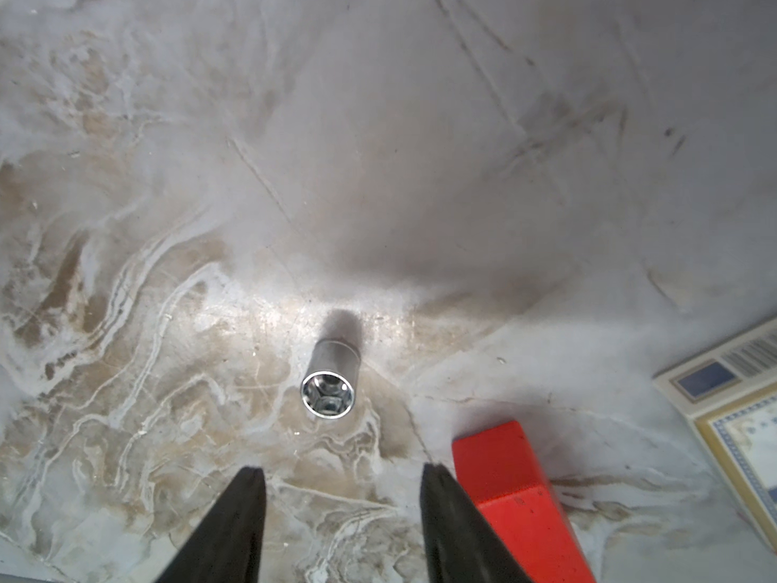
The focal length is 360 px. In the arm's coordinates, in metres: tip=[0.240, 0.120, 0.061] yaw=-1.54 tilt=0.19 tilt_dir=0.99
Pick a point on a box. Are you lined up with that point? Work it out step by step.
Box: at (768, 396)
Going straight down, the gripper lands at: (367, 371)
Offset right in the picture ≈ 0.121 m
Offset up in the picture ≈ 0.013 m (as if seen from straight overhead; perspective puts the point's pixel below the landing spot)
Picture right, in the arm's axes = (cos(yaw), sin(yaw)) = (cos(-1.54), sin(-1.54)) = (0.031, -1.000)
Picture up, in the arm's axes = (-sin(yaw), cos(yaw)) = (1.000, 0.031)
Move = offset right * picture right + offset up * picture up = 0.121 * (0.031, -1.000) + 0.013 * (1.000, 0.031) = (0.017, -0.121) m
New position = tip + move = (0.240, 0.120) + (0.017, -0.121) = (0.257, -0.001) m
Length of the move = sqrt(0.017^2 + (-0.121)^2) = 0.122 m
Lined up (within 0.02 m)? 0.122 >= 0.02, so no
